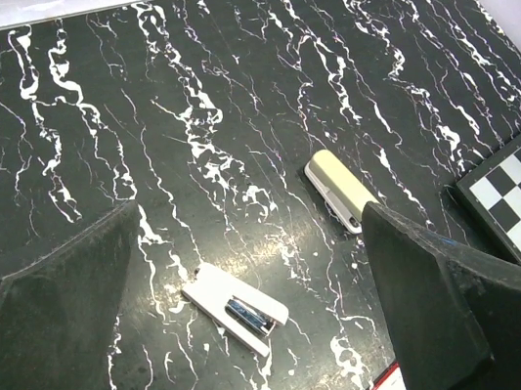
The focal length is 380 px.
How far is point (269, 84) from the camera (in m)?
0.53
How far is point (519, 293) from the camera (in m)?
0.06
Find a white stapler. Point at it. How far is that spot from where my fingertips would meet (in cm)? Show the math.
Where the fingertips would meet: pixel (249, 210), depth ≈ 14.9 cm
White stapler: pixel (237, 306), depth ≈ 38.0 cm
Forward = object depth − fingertip depth = 38.0 − 14.9 = 23.1 cm
Right of the fingertips ≈ -1.6 cm
Down from the fingertips ≈ 12.4 cm
Straight-line distance = √(forward² + right² + down²) = √(23.1² + (-1.6)² + 12.4²) = 26.3 cm
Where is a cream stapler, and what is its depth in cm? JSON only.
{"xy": [343, 192], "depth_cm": 43.4}
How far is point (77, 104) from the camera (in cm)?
45.6
